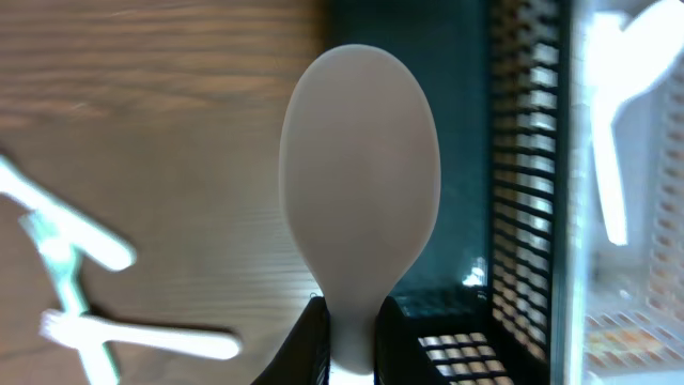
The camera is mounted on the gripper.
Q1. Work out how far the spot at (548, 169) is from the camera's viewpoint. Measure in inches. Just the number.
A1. 8.1

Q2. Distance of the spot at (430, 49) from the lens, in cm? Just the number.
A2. 25.5

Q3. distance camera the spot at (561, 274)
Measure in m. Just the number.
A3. 0.204

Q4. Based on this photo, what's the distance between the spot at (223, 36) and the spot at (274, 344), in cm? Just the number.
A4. 25.0

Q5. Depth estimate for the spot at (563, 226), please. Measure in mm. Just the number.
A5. 198

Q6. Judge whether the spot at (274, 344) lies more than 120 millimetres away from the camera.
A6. yes

